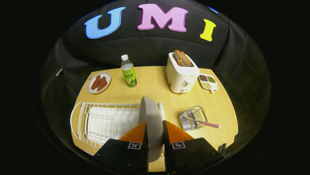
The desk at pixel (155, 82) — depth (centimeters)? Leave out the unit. 47.8
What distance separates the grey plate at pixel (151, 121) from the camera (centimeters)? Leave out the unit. 11.2
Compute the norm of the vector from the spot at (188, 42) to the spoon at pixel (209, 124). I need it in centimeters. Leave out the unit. 63.8
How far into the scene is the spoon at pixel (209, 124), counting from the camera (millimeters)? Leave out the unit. 196
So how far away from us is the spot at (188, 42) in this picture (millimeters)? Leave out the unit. 488
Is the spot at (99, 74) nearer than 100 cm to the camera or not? yes
